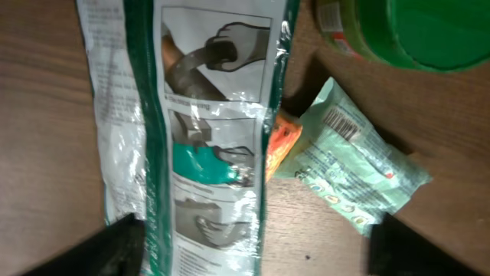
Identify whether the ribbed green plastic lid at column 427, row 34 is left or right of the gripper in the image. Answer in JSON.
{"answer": "right"}

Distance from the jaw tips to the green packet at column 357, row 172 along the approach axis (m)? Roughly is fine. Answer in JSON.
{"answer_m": 0.08}

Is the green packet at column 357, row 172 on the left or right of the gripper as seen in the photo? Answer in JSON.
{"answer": "right"}

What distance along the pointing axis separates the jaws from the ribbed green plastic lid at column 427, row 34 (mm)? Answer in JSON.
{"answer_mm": 35}

